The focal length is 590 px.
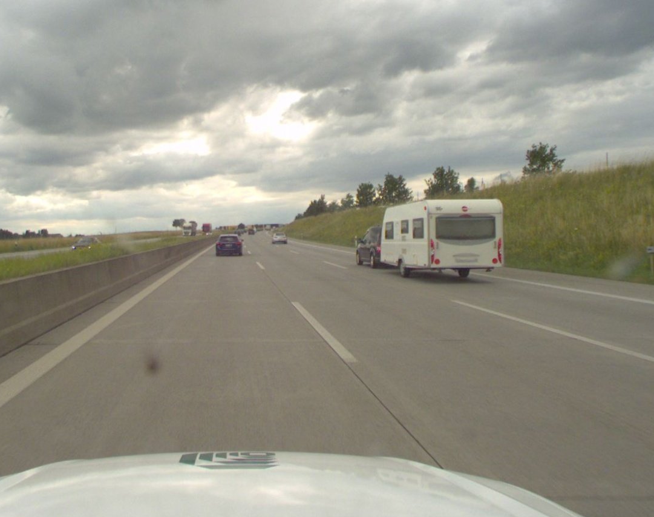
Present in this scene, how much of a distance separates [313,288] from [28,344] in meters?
9.20

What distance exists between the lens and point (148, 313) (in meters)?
10.9

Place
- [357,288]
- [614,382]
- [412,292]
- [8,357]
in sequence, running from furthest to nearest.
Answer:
[357,288], [412,292], [8,357], [614,382]

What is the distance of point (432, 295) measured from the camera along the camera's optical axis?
48.0ft

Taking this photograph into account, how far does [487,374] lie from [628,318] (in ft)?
18.1

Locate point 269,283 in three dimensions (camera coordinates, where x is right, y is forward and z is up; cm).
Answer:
(-189, 1781, -73)

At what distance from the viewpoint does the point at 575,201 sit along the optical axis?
37.1 m

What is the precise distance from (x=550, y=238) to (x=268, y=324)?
26.0 m

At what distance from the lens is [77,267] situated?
1128 cm

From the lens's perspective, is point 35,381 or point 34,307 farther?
point 34,307

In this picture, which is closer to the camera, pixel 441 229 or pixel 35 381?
pixel 35 381

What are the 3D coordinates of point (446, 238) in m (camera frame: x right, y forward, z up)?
(3.06, 16.98, 0.58)

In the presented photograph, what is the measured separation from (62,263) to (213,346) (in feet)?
16.5

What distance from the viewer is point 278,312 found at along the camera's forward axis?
1139cm

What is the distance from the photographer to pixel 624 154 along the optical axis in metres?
39.9

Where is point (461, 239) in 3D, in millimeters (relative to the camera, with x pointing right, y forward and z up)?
(3465, 17043, 536)

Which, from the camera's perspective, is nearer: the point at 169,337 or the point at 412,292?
the point at 169,337

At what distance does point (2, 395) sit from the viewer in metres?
5.20

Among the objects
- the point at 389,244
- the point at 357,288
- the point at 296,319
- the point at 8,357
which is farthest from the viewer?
the point at 389,244

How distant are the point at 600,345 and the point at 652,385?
2.06 meters

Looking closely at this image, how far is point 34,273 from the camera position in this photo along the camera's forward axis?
9216mm

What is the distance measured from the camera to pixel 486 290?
15.7m

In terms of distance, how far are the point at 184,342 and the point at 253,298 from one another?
5.55 metres
